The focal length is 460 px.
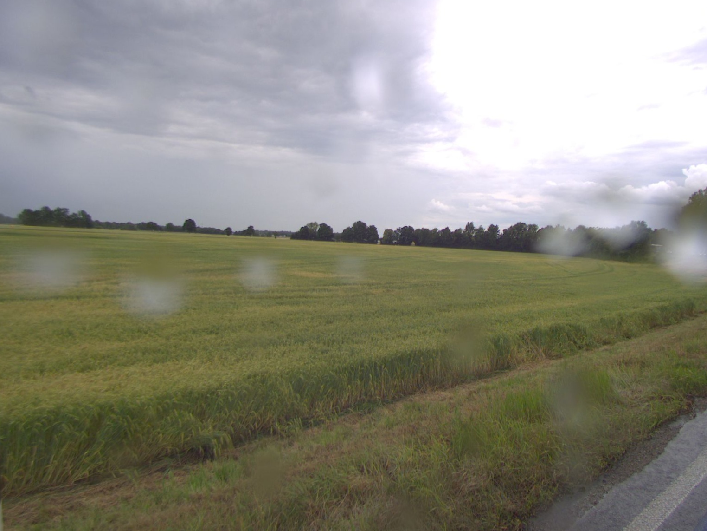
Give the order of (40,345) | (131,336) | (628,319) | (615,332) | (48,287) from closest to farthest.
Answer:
(40,345), (131,336), (615,332), (628,319), (48,287)

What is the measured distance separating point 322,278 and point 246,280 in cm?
468

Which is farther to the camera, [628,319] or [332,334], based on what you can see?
[628,319]

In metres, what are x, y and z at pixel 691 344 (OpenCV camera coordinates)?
(5.59, 1.26, 7.41)

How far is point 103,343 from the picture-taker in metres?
9.19

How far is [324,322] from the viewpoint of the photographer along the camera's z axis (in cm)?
1255

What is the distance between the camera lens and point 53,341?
915 cm

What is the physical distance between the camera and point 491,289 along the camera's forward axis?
24.4m

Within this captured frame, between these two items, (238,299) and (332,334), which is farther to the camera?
(238,299)

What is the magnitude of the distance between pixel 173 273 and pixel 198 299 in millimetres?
11930

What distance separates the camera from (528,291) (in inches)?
934

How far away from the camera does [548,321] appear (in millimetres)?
12408

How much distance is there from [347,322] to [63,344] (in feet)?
21.0

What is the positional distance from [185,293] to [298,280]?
7.75 m

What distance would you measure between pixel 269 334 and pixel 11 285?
48.1 ft

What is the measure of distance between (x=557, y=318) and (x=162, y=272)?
22.1 m

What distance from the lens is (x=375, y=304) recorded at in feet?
52.7

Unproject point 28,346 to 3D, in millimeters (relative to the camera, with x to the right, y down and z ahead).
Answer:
(-5929, 1423, 8702)

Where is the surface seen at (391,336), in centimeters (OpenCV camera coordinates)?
(87, 156, 1050)

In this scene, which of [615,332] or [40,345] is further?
[615,332]

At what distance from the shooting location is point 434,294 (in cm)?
2086

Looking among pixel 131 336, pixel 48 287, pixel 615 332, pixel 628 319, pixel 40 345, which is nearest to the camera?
pixel 40 345

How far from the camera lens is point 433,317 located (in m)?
14.1
